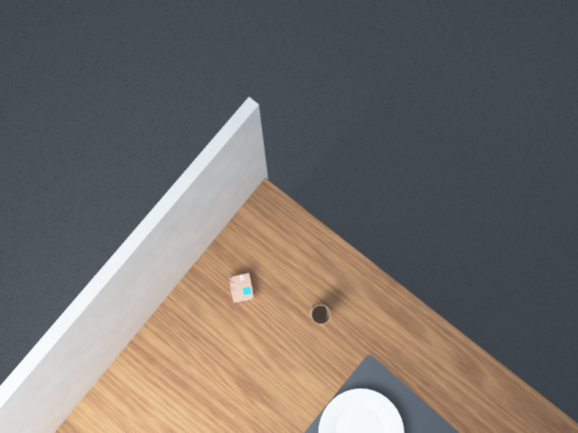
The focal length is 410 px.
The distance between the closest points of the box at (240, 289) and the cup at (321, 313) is 14.8 cm.
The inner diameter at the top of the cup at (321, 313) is 4.5 cm.
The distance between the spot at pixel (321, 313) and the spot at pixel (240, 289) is 22.1 cm.
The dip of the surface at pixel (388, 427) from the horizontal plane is 19 degrees.
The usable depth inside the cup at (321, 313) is 6.1 cm.
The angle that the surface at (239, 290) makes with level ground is 0 degrees.
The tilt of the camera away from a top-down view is 8 degrees.
